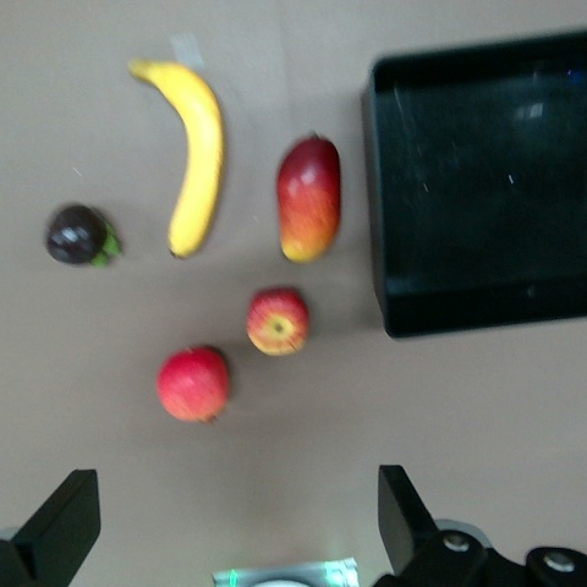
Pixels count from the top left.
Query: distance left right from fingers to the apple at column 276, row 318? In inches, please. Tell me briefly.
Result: Approximately 0.6 in right.
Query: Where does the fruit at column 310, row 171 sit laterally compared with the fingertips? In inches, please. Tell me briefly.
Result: 1.8 in right.
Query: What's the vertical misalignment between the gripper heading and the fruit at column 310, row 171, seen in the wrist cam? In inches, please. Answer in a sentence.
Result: That's 6.1 in up, gripper frame.
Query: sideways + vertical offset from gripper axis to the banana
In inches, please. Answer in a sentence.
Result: You'd go 2.7 in left and 9.0 in up.
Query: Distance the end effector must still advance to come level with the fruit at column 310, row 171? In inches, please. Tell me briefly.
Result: 11.2 in in the pointing direction.
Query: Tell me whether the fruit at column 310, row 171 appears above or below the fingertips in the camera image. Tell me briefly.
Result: In the camera image, the fruit at column 310, row 171 is above the fingertips.
